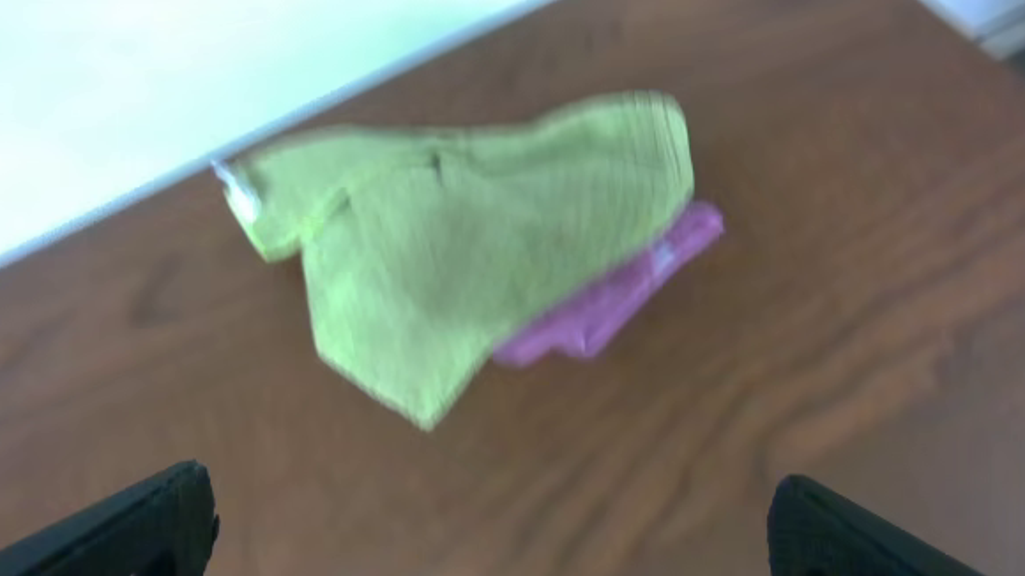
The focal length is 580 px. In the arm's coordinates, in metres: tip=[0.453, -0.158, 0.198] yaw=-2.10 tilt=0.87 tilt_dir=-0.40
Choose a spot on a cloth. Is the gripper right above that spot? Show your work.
Cloth: at (455, 225)
Where the gripper would land: (551, 550)
Error right in the image ≈ -0.041 m
Error up in the image ≈ 0.153 m
Image right, in the arm's axes = (cos(yaw), sin(yaw)) = (cos(-2.10), sin(-2.10)) = (-0.505, -0.863)
Image up, in the arm's axes = (-sin(yaw), cos(yaw)) = (0.863, -0.505)
Move = error right · image right + error up · image up = -0.041 · (-0.505, -0.863) + 0.153 · (0.863, -0.505) = (0.153, -0.042) m
Goal = tip + move = (0.453, -0.158) + (0.153, -0.042) = (0.606, -0.200) m
Distance to move = √(0.153² + (-0.042)²) = 0.159 m
Lined up (within 0.02 m)? 0.159 ≥ 0.02, so no
